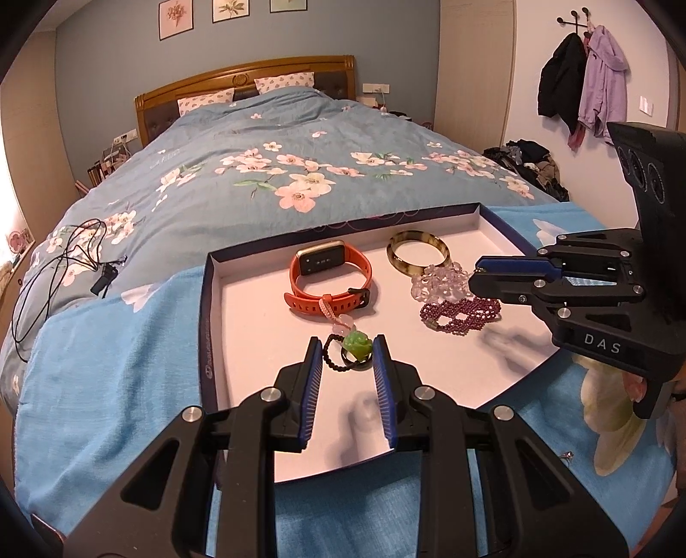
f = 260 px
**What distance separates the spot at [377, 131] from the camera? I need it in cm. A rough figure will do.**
100 cm

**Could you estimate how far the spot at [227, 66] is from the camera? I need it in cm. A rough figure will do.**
138 cm

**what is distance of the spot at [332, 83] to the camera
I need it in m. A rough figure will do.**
1.67 m

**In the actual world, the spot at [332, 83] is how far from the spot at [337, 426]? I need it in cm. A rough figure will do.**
222 cm

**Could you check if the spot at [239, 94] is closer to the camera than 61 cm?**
no

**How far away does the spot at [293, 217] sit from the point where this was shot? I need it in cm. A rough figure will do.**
42 cm

